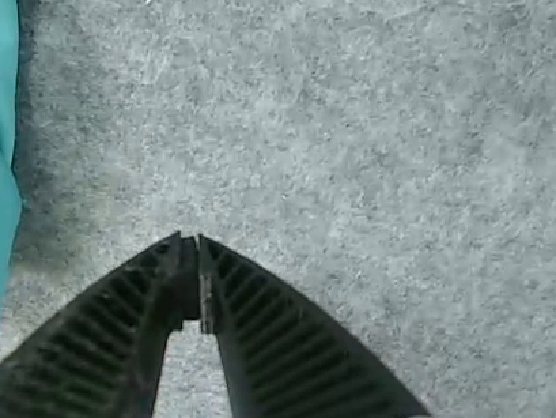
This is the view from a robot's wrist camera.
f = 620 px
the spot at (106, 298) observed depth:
109 millimetres
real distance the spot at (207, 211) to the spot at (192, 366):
67 millimetres
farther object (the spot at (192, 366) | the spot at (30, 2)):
the spot at (192, 366)
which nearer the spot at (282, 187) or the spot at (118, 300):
the spot at (118, 300)
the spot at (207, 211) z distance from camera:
219 millimetres
